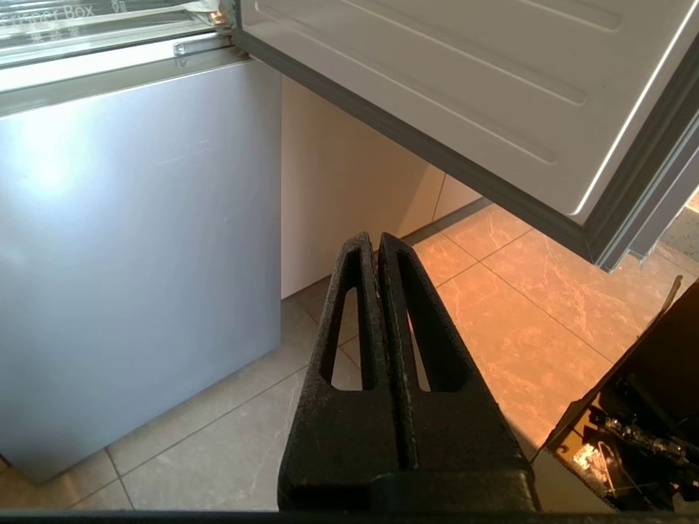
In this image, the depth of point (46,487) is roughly 94.7 centimeters.
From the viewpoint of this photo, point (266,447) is 105.9 centimeters away.
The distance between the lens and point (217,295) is 93.3 centimeters.
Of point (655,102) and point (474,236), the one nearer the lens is point (655,102).
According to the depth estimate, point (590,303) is 144.5 centimeters from the camera.
